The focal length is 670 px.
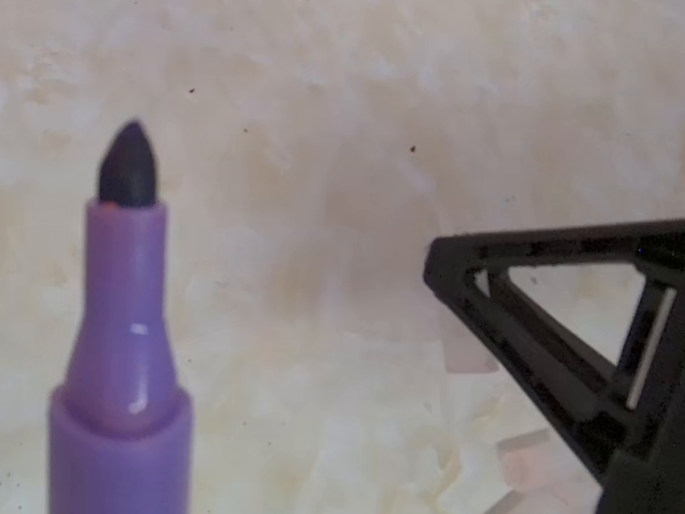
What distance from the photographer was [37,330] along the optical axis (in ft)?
0.719

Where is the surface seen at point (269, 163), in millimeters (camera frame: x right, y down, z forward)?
(-35, -40, 310)

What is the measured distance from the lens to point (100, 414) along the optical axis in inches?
2.44

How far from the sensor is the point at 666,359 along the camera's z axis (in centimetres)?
17.9

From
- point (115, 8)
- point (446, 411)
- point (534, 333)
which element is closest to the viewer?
point (534, 333)

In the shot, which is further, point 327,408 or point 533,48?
point 533,48

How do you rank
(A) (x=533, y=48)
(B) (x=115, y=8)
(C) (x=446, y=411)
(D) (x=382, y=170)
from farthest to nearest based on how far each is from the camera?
1. (A) (x=533, y=48)
2. (D) (x=382, y=170)
3. (C) (x=446, y=411)
4. (B) (x=115, y=8)

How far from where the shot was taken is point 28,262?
8.79 inches

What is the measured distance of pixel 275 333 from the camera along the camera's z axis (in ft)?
0.932

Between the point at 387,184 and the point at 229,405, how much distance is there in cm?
14.1

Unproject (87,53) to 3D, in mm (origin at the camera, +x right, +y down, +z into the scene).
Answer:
(-106, -81, 265)

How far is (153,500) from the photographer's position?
0.065 metres

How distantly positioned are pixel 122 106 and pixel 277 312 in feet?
0.339

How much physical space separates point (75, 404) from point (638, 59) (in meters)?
0.545

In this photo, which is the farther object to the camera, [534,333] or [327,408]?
[327,408]

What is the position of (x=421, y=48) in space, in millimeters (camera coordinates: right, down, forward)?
(38, -109, 405)

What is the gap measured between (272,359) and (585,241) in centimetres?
12.3

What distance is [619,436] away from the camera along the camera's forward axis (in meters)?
0.197

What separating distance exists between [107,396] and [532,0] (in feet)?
1.571

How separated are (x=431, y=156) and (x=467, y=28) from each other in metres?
0.100

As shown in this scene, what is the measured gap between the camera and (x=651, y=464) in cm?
17.4

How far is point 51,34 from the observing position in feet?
0.842

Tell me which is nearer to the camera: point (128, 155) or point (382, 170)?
point (128, 155)
